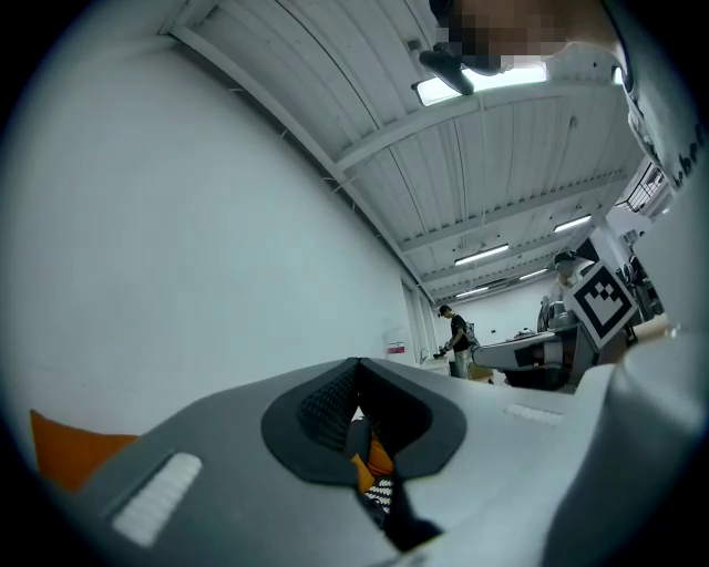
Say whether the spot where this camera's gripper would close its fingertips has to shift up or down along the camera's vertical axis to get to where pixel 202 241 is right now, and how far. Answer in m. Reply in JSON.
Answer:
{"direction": "up", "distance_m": 0.208}

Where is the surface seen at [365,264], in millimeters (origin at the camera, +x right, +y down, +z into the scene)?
(95, -191, 1793)

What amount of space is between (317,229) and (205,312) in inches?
36.77

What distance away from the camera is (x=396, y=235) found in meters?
2.637

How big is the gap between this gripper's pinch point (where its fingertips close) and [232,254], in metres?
0.751

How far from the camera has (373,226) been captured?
2.357 m

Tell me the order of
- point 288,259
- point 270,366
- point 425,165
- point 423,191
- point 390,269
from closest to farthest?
point 270,366 → point 288,259 → point 425,165 → point 423,191 → point 390,269

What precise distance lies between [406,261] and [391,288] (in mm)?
905

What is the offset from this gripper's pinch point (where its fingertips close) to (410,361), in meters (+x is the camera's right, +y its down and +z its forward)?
(0.490, 0.682, 1.303)

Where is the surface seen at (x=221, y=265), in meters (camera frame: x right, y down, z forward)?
(-0.536, -0.066, 0.558)

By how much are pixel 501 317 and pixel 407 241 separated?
4.869 m

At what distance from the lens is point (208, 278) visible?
504 mm

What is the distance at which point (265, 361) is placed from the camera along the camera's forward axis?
23.67 inches

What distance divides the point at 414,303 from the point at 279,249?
142.63 inches

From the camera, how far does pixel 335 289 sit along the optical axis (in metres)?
1.189

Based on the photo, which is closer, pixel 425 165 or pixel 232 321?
pixel 232 321

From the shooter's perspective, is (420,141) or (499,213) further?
(499,213)

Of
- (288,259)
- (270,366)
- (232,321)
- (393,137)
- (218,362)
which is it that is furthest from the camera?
(393,137)

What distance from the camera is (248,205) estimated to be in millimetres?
735

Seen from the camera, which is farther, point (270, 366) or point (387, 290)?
point (387, 290)

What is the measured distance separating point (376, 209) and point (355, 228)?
531mm

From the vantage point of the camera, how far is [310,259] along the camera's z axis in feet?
3.453

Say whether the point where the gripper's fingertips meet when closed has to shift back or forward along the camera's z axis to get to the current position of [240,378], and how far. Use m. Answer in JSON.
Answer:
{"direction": "forward", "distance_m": 0.381}

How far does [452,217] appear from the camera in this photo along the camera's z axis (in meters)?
2.293

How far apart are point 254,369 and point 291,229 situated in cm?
79.2

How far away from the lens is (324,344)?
92.3cm

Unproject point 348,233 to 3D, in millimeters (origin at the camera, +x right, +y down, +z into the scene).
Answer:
(-79, -496, 1661)
